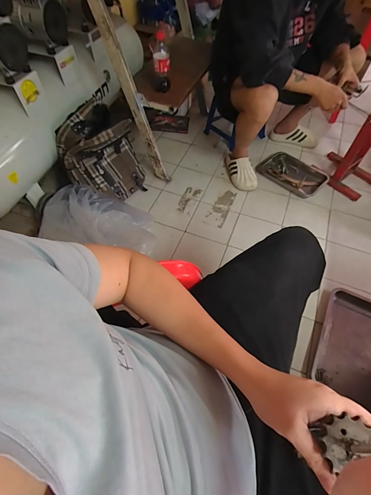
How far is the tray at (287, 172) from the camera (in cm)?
145.9
